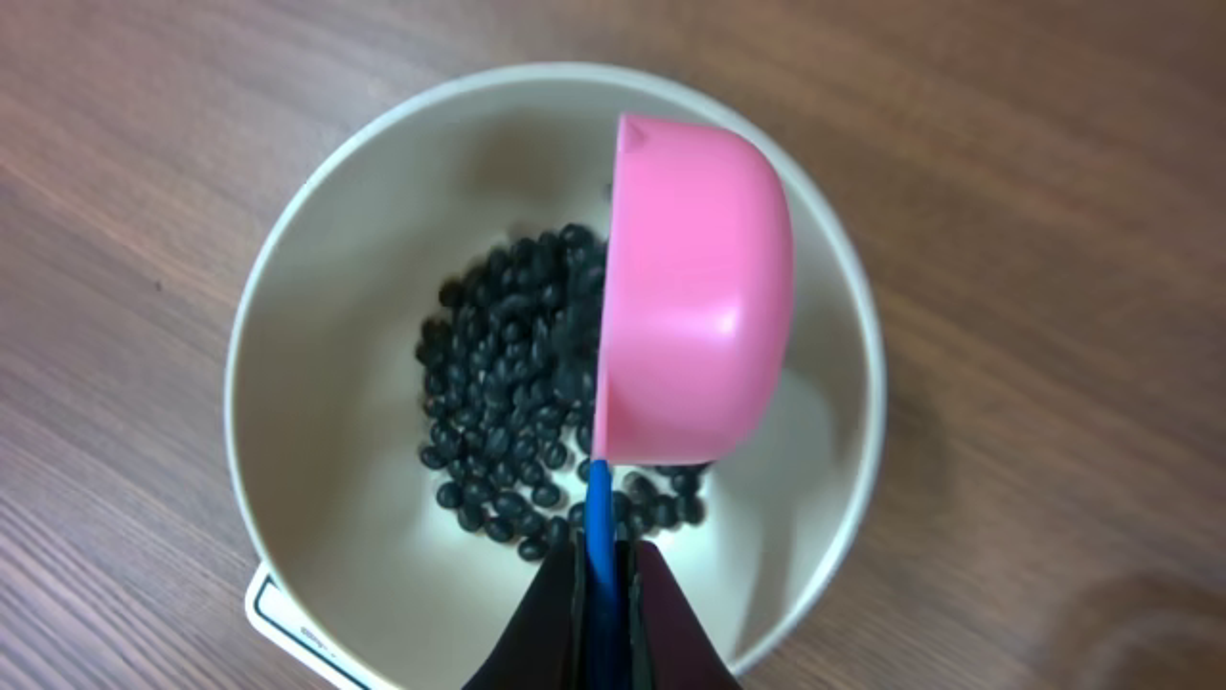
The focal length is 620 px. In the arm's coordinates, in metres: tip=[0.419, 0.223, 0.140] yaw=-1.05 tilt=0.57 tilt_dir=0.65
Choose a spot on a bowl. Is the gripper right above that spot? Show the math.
Bowl: pixel (479, 165)
Where the gripper would land: (636, 494)
Gap right in the image ~ -0.048 m
Gap up in the image ~ 0.104 m
Image right, in the arm's axes = (cos(yaw), sin(yaw)) = (cos(-1.05), sin(-1.05)) = (0.498, -0.867)
Image up, in the arm's axes = (-sin(yaw), cos(yaw)) = (0.867, 0.498)
Move = gap right * image right + gap up * image up = -0.048 * (0.498, -0.867) + 0.104 * (0.867, 0.498) = (0.066, 0.093) m
New position = tip + move = (0.419, 0.223) + (0.066, 0.093) = (0.485, 0.316) m
Distance to move = sqrt(0.066**2 + 0.093**2) = 0.114 m
Lined up (within 0.02 m)? 0.114 >= 0.02, so no
